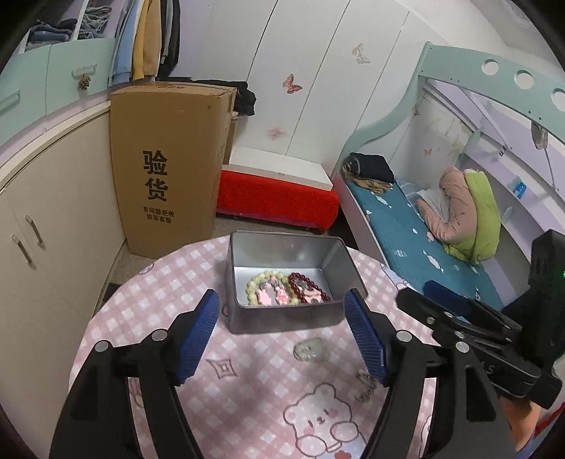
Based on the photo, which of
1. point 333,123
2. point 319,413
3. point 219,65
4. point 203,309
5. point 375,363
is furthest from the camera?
point 333,123

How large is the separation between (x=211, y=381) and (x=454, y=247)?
1528 mm

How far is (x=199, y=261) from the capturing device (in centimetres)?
27.3

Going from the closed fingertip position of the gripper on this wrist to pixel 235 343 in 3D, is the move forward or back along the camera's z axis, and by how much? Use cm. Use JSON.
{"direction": "forward", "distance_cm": 8.0}

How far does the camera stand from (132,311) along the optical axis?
191mm

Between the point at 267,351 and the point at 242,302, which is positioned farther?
the point at 242,302

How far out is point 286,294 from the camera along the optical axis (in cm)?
26.9

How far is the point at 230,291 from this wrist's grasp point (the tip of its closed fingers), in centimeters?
9.2

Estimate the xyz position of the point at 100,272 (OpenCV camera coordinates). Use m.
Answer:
(-0.821, 0.159, 0.714)

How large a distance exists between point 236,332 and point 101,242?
886 millimetres

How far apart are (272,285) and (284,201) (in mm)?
1060

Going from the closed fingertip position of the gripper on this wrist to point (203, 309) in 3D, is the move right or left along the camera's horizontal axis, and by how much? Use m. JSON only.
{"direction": "left", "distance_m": 0.038}

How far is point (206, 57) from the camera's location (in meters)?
0.913

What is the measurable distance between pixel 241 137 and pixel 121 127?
892mm

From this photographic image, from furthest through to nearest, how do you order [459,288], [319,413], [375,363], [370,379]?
[459,288] > [370,379] > [319,413] > [375,363]

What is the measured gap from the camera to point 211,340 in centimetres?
20.4

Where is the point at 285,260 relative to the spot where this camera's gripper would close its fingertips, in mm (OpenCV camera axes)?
(2, -3, 160)

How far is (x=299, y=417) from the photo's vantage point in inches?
6.47

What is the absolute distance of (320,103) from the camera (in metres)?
1.217

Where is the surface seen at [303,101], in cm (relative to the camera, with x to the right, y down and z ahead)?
(12.6, -86.7, 120.4)

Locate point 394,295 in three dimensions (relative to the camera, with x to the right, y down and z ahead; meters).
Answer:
(0.187, 0.099, 0.327)

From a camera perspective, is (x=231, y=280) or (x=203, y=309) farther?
(x=231, y=280)

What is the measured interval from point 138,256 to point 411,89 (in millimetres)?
2045

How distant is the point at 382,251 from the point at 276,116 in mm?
1041

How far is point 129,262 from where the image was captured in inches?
36.90

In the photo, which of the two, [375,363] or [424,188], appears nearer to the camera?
[375,363]

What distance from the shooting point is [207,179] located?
2.520 ft
